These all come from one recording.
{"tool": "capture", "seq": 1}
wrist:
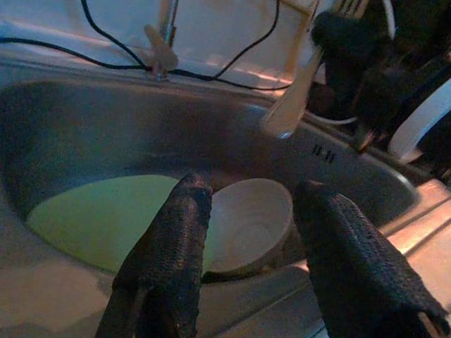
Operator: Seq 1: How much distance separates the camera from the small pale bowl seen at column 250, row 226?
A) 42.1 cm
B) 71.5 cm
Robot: A
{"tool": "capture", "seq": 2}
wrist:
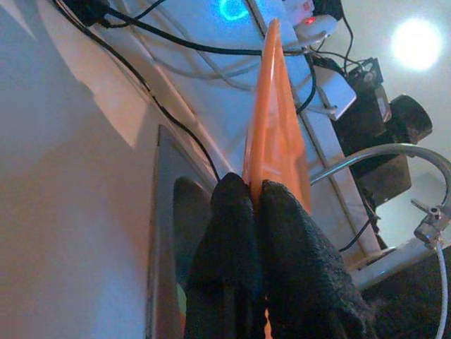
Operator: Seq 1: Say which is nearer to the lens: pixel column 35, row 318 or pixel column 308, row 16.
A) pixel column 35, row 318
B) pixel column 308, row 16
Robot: A
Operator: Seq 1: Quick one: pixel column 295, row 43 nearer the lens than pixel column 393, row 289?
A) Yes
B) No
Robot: B
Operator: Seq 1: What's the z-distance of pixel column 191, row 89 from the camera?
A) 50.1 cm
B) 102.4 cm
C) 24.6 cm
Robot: A
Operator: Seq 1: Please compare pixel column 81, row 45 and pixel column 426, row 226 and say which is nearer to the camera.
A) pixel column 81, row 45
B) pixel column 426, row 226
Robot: B
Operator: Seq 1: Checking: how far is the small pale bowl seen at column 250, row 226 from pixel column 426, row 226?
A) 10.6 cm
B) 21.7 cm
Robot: B
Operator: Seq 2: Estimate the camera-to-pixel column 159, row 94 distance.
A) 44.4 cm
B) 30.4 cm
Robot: A
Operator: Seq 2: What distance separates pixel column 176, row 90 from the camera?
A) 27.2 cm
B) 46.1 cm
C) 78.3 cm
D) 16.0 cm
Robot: B
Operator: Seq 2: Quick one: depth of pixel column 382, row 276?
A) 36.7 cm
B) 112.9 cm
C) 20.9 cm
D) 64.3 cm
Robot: D
